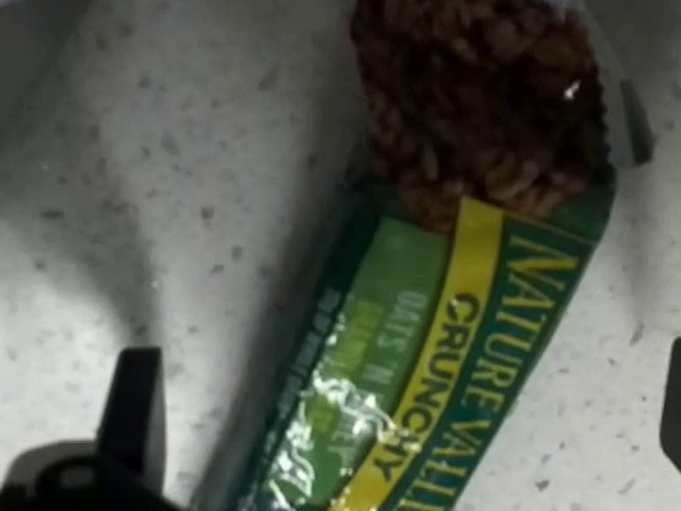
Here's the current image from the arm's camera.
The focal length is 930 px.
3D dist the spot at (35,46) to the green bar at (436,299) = 73 mm
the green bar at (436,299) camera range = 152 mm
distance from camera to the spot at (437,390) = 159 mm
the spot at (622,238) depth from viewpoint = 181 mm
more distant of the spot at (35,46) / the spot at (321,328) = the spot at (321,328)
